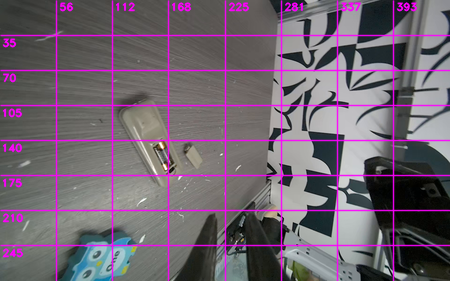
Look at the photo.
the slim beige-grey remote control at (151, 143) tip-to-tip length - 13.0 centimeters
